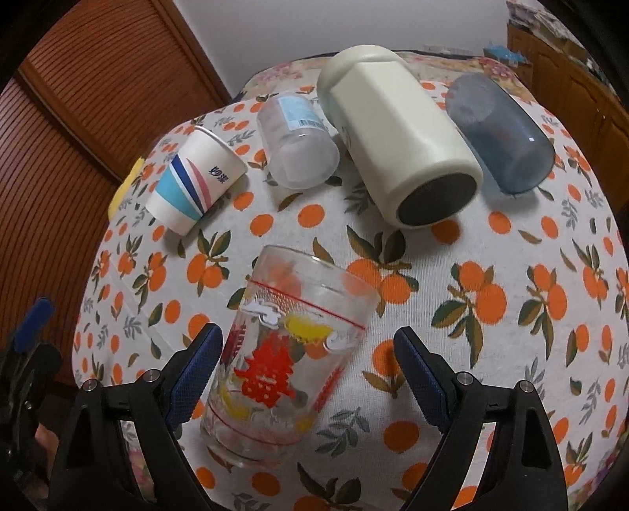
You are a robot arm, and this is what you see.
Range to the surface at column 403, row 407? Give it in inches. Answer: 4.4
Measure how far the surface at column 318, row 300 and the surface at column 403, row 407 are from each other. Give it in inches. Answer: 3.4
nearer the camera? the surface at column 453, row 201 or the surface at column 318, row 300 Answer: surface at column 318, row 300
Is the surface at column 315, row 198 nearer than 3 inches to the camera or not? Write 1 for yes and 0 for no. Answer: 0
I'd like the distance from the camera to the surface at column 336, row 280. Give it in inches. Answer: 3.7
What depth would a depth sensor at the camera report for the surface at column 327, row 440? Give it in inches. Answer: 4.5
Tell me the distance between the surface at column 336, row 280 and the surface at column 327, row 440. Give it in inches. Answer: 3.9
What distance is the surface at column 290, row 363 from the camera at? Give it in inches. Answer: 3.4
